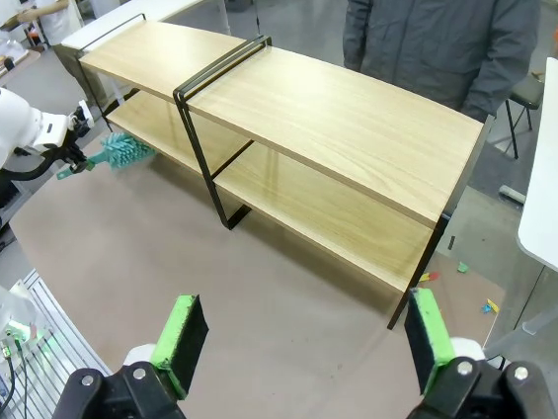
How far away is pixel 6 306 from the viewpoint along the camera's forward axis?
0.727m

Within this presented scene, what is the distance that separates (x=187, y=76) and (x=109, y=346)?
21.45 inches

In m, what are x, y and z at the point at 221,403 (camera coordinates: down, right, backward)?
(0.343, -0.104, -0.561)

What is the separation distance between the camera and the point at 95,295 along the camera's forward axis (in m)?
0.710

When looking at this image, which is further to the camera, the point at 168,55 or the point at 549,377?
the point at 549,377

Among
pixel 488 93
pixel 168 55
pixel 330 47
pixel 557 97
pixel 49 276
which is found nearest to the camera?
pixel 168 55

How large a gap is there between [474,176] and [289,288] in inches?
61.28

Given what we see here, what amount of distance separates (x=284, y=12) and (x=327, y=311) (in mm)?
3452

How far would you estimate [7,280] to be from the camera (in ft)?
5.832

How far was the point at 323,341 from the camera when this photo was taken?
2.021ft

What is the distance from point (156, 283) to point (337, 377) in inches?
16.29

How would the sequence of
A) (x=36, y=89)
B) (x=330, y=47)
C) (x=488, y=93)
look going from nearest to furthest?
(x=488, y=93), (x=330, y=47), (x=36, y=89)

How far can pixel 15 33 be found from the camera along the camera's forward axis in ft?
13.696

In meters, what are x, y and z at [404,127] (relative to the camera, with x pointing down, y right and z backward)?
(-0.108, 0.165, -0.441)

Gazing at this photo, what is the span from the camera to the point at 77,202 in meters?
0.884

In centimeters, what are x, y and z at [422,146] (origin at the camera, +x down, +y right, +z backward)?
(-7.9, 18.0, -41.8)

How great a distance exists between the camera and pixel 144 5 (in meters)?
1.836

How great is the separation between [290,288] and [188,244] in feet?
0.823

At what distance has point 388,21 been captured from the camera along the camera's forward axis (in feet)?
2.413

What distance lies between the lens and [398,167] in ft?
1.317

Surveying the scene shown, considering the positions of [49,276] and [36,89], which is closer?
[49,276]

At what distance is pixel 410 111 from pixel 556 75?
4.037 feet

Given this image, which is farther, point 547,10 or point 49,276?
point 547,10
